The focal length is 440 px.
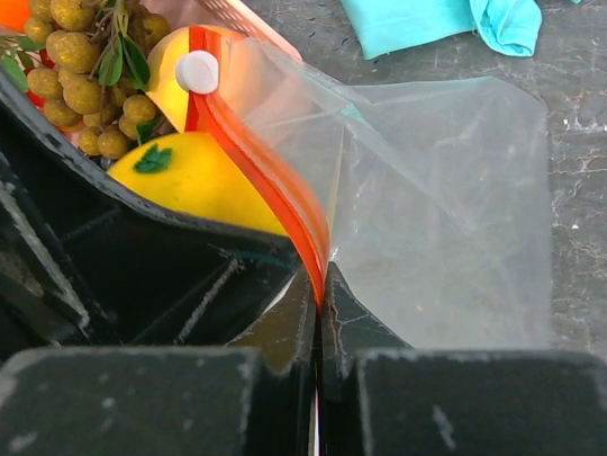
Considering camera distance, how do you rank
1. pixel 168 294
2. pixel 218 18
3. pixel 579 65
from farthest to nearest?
pixel 218 18
pixel 579 65
pixel 168 294

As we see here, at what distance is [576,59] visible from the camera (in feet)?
1.008

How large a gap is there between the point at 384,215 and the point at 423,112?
8.5cm

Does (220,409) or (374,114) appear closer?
(220,409)

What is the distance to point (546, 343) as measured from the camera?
0.303m

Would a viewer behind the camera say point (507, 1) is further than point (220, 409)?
Yes

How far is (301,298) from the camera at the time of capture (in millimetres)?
108

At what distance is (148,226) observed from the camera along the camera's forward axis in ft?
0.354

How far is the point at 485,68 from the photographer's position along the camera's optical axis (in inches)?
12.67

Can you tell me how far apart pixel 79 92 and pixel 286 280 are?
234 mm

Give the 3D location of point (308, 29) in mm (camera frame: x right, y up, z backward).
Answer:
(4, 163, -356)

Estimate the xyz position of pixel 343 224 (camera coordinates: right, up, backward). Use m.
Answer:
(0.031, 0.003, -0.335)

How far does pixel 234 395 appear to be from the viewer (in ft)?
0.109

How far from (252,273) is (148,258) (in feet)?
0.130

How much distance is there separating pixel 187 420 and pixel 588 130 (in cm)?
35.6

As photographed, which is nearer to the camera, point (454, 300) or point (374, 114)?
point (454, 300)

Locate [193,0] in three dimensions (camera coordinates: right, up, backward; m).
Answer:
(-0.094, 0.194, -0.373)

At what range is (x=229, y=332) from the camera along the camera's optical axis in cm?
13.8

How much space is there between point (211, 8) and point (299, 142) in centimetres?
12.9

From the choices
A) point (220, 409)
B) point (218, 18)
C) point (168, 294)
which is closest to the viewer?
point (220, 409)

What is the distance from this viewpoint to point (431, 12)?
30.6cm

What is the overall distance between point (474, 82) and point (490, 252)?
0.422 feet

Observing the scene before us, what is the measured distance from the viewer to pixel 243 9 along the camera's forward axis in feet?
0.914
